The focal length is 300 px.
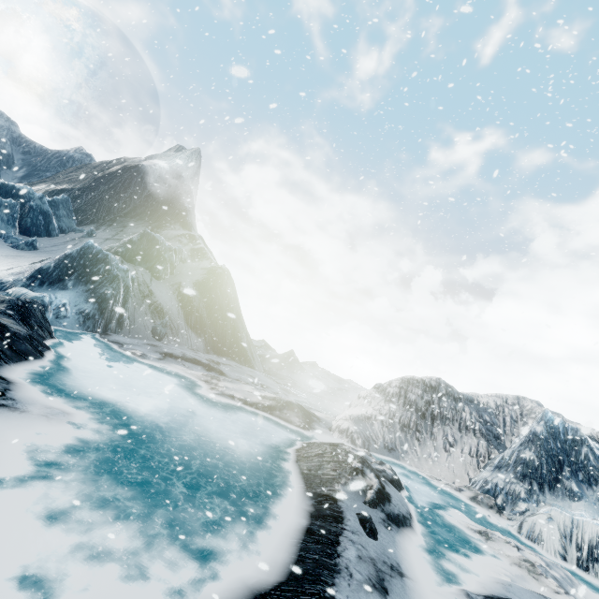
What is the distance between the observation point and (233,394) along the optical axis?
52.2ft

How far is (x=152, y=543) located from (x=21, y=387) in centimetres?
595

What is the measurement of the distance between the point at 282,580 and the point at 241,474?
12.6 feet

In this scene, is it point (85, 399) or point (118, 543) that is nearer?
point (118, 543)

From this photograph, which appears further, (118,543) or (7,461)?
(7,461)

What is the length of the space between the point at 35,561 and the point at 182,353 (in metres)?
18.8

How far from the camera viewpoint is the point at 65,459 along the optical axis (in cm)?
573

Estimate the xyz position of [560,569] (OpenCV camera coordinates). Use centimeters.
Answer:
(742, 768, 852)

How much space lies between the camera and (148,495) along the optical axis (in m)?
5.68

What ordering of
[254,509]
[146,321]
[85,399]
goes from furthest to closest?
[146,321]
[85,399]
[254,509]

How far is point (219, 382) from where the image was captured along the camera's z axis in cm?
1745

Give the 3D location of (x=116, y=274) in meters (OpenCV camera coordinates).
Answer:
(-14.42, -1.96, 23.61)

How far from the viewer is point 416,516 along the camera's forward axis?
29.7ft

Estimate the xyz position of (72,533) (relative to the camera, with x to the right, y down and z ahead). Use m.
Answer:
(-3.16, 3.26, 4.16)

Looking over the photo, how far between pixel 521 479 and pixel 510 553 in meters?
7.11

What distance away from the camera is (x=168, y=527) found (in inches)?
198

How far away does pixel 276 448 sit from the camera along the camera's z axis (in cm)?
1080

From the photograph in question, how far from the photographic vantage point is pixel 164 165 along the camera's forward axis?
53.2 m

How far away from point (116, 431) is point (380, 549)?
664cm

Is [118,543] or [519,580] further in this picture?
[519,580]

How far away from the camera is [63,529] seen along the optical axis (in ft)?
13.7

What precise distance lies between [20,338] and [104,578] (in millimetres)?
10298

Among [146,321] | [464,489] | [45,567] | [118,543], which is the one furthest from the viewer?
[146,321]
